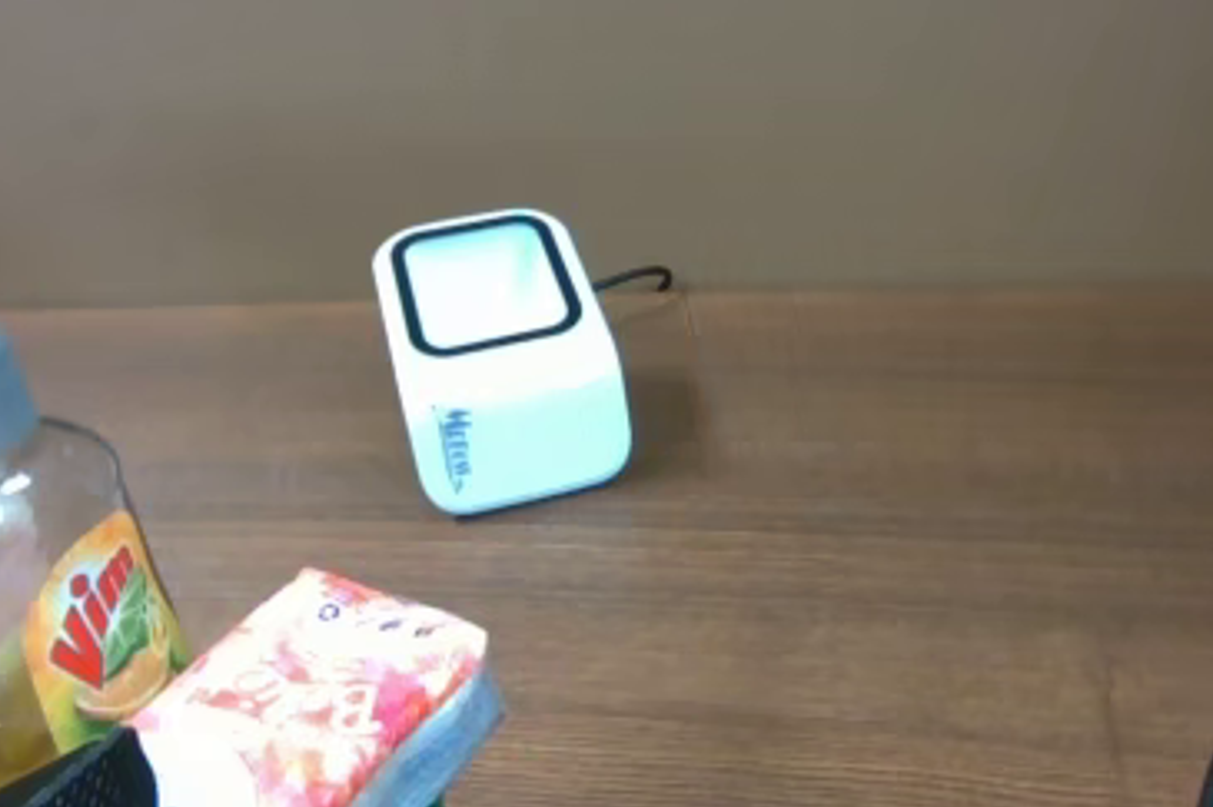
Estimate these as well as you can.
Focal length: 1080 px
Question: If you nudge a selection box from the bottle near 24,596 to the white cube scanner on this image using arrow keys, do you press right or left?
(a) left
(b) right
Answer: b

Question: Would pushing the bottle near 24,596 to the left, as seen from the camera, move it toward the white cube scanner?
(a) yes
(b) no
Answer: b

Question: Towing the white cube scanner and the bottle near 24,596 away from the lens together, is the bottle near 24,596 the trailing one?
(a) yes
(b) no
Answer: a

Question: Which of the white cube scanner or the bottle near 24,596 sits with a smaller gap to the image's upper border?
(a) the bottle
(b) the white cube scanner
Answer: b

